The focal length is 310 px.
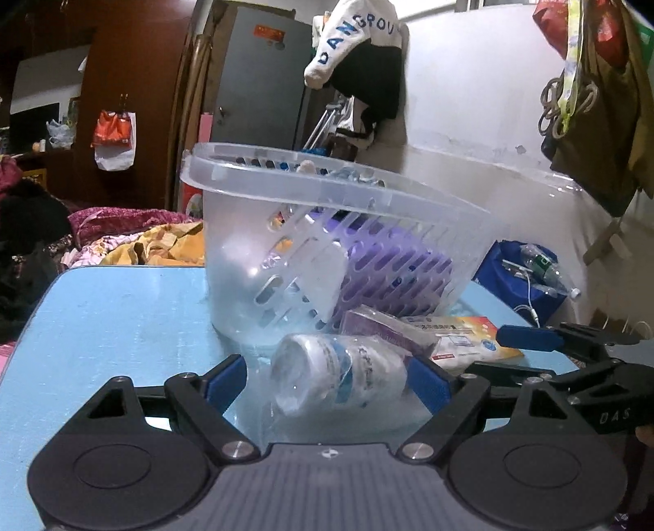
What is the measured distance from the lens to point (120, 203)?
1810 mm

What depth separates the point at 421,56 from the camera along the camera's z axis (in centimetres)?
102.1

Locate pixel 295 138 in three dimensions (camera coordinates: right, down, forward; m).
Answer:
(-0.297, -1.367, 2.497)

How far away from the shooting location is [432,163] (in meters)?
1.07

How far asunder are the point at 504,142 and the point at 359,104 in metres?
0.71

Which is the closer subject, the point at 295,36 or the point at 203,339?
the point at 203,339

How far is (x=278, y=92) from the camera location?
2192 mm

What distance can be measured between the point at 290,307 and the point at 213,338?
0.07 metres

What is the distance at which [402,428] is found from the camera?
0.18 m

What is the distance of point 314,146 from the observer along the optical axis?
1.76m

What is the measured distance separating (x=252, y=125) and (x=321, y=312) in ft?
8.36

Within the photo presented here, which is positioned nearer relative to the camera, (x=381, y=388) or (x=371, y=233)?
(x=381, y=388)

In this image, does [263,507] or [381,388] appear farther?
[381,388]

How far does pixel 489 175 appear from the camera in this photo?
842 mm

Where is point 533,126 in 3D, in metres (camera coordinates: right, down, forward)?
(0.610, -0.489, 0.659)

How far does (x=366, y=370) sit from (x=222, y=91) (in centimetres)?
261.2

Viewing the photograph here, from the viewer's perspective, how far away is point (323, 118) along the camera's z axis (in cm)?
171.6

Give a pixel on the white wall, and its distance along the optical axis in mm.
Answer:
[463,81], 860 mm
